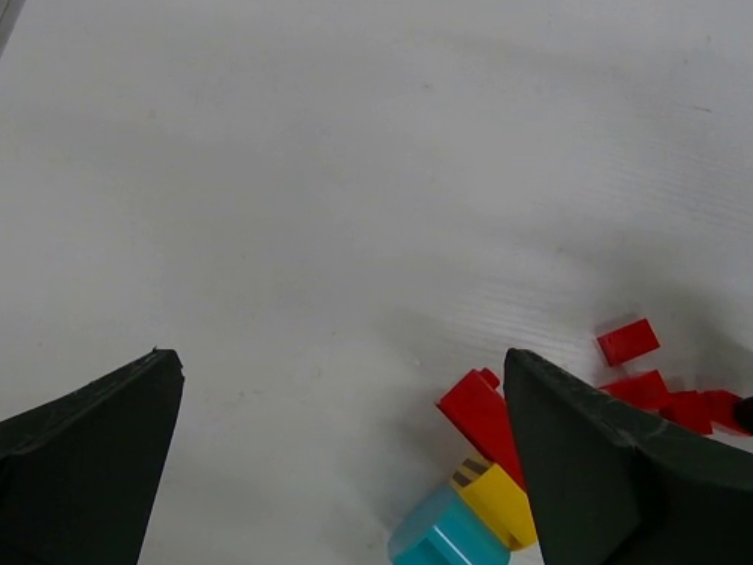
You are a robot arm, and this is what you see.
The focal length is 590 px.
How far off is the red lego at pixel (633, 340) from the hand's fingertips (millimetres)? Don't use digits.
One hundred ninety-three millimetres.

